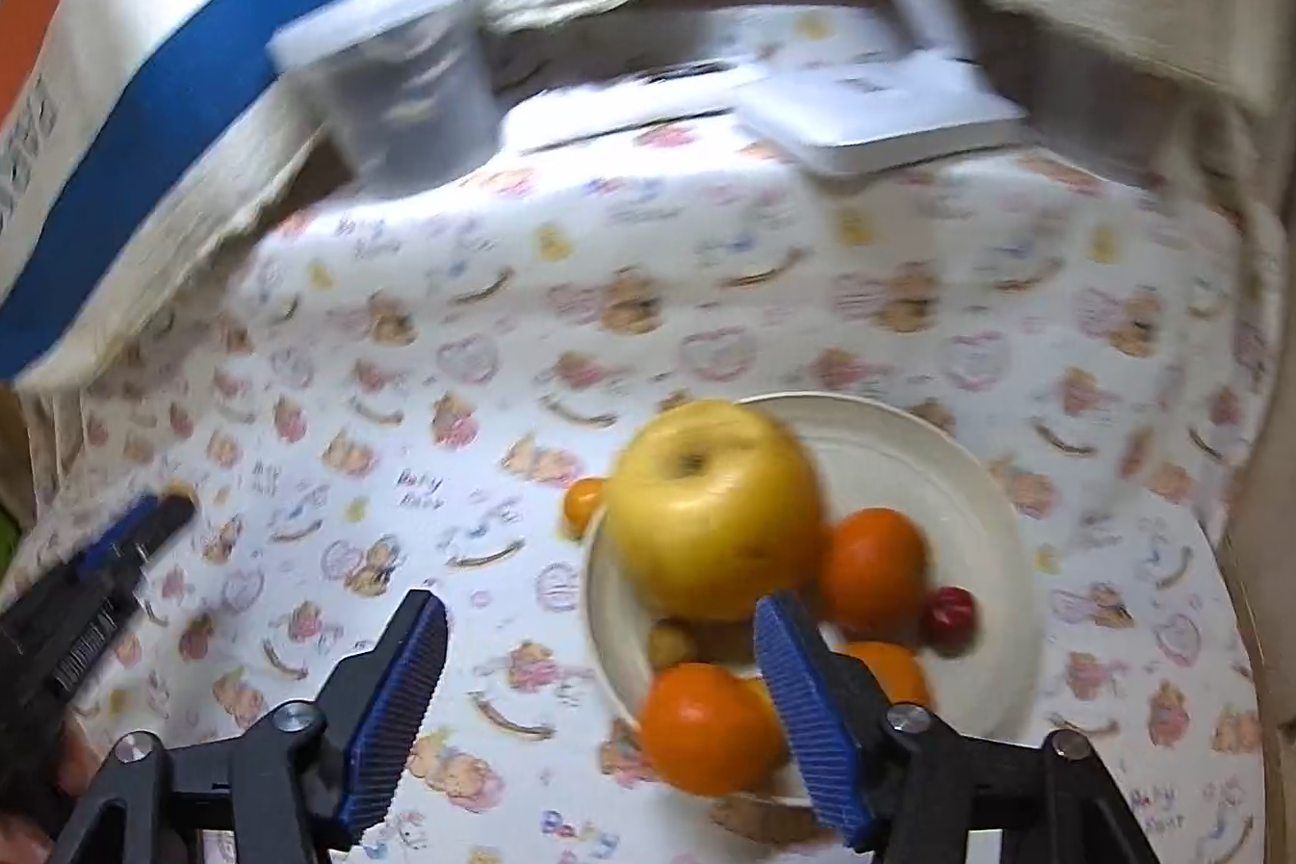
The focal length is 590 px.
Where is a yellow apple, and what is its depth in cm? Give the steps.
Location: (711, 524)
Edge pixels: (620, 559), (808, 461)
Apparent size = sqrt((808 - 620)**2 + (559 - 461)**2) = 212 px
True size ~ 7.6 cm
Depth = focal length * true size / apparent size = 590 * 7.6 / 212 = 21.2 cm
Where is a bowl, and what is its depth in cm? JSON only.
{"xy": [877, 454], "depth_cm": 26.9}
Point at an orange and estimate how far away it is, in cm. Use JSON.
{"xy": [711, 737], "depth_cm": 15.3}
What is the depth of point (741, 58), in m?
0.260
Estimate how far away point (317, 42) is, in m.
0.188
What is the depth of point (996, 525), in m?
0.221
